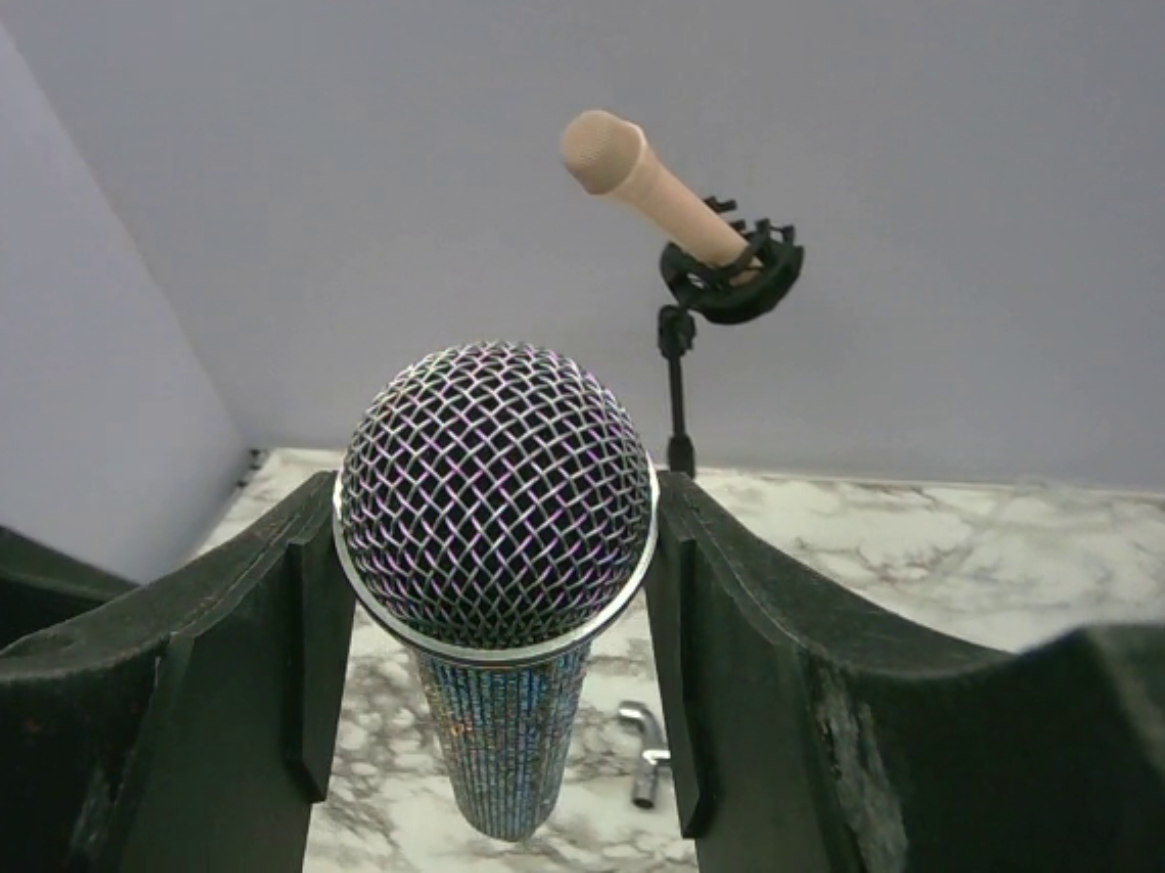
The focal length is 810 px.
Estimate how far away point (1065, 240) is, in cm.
61.5
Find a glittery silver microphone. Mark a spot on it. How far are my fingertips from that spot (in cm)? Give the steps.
Where the fingertips would meet: pixel (503, 493), depth ≈ 14.9 cm
Glittery silver microphone: pixel (497, 499), depth ≈ 10.8 cm
Forward = object depth - fingertip depth = 10.8 - 14.9 = -4.1 cm
Right of the fingertips ≈ 0.1 cm
Down from the fingertips ≈ -0.5 cm
Total distance = √(forward² + right² + down²) = √((-4.1)² + 0.1² + (-0.5)²) = 4.1 cm
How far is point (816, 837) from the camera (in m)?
0.066
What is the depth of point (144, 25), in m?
0.712
